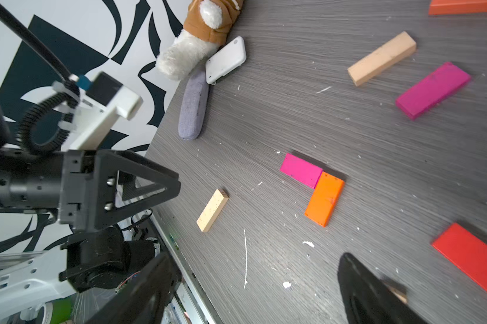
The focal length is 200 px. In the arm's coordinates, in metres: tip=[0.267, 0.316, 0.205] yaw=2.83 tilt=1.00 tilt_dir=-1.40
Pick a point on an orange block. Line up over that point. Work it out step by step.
Orange block: at (330, 185)
Where the gripper would land: (350, 244)
Error right in the image ~ -0.011 m
Error up in the image ~ 0.066 m
Image right, in the arm's axes = (cos(yaw), sin(yaw)) = (cos(2.83), sin(2.83)) = (-0.952, 0.307)
Image up, in the arm's axes = (-sin(yaw), cos(yaw)) = (-0.307, -0.952)
Move = error right * image right + error up * image up = -0.011 * (-0.952, 0.307) + 0.066 * (-0.307, -0.952) = (-0.010, -0.066) m
New position = tip + move = (0.267, 0.316) + (-0.010, -0.066) = (0.257, 0.250) m
Distance to move = sqrt((-0.010)**2 + (-0.066)**2) = 0.067 m
Already lined up (within 0.02 m)? 0.067 >= 0.02, so no
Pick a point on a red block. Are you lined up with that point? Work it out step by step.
Red block: at (473, 253)
Where the gripper would land: (350, 244)
Error right in the image ~ 0.104 m
Error up in the image ~ -0.002 m
Image right, in the arm's axes = (cos(yaw), sin(yaw)) = (cos(2.83), sin(2.83)) = (-0.952, 0.307)
Image up, in the arm's axes = (-sin(yaw), cos(yaw)) = (-0.307, -0.952)
Move = error right * image right + error up * image up = 0.104 * (-0.952, 0.307) + (-0.002) * (-0.307, -0.952) = (-0.098, 0.034) m
New position = tip + move = (0.267, 0.316) + (-0.098, 0.034) = (0.169, 0.350) m
Distance to move = sqrt((-0.098)**2 + 0.034**2) = 0.104 m
Lined up (within 0.02 m)? 0.104 >= 0.02, so no
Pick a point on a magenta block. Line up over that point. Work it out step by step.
Magenta block: at (447, 79)
Where the gripper would land: (350, 244)
Error right in the image ~ 0.126 m
Error up in the image ~ 0.156 m
Image right, in the arm's axes = (cos(yaw), sin(yaw)) = (cos(2.83), sin(2.83)) = (-0.952, 0.307)
Image up, in the arm's axes = (-sin(yaw), cos(yaw)) = (-0.307, -0.952)
Move = error right * image right + error up * image up = 0.126 * (-0.952, 0.307) + 0.156 * (-0.307, -0.952) = (-0.168, -0.110) m
New position = tip + move = (0.267, 0.316) + (-0.168, -0.110) = (0.099, 0.206) m
Distance to move = sqrt((-0.168)**2 + (-0.110)**2) = 0.201 m
Already lined up (within 0.02 m)? 0.201 >= 0.02, so no
